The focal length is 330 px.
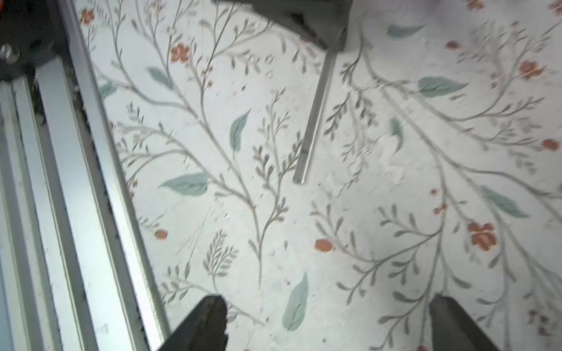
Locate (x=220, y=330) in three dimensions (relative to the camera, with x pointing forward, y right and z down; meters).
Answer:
(0.102, -0.015, 0.039)

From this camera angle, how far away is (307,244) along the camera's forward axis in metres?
0.207

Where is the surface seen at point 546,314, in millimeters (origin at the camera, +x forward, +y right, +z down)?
(168, 141, 69)

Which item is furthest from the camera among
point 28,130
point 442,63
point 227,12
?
point 28,130

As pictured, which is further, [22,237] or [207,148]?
[22,237]

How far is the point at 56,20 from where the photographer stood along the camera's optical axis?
27.8 centimetres

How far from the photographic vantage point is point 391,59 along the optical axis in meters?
0.211

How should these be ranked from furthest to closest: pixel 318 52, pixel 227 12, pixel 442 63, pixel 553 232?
pixel 227 12, pixel 318 52, pixel 442 63, pixel 553 232

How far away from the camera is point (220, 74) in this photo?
241 millimetres

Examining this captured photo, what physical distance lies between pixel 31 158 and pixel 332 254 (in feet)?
0.739

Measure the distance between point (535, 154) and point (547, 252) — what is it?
5.2 cm

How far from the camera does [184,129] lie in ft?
0.792

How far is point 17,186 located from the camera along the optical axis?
0.864 ft

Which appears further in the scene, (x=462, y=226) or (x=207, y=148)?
(x=207, y=148)

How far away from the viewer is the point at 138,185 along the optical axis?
24.3 cm

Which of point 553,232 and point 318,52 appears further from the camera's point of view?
point 318,52

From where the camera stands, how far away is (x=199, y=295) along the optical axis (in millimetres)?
220

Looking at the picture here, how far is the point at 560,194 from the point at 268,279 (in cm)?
17.6

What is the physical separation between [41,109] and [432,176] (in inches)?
11.43

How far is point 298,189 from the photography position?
21.4 centimetres

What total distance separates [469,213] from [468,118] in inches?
2.16

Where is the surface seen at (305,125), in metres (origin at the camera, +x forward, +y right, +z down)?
(0.219, 0.017, -0.032)

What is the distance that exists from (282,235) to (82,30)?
0.737ft
